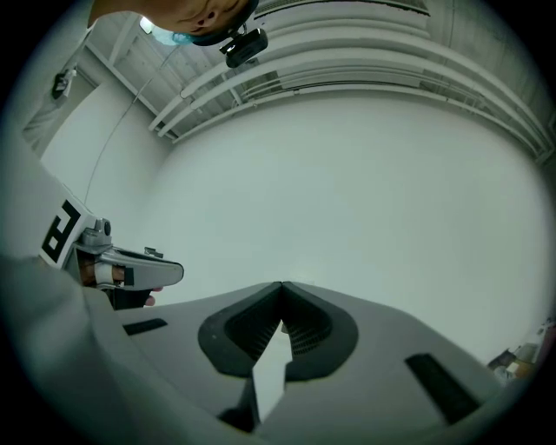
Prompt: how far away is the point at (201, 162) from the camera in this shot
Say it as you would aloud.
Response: one hundred two centimetres

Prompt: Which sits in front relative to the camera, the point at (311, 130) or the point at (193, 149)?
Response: the point at (311, 130)

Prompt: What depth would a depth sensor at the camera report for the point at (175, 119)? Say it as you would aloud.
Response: one hundred eleven centimetres

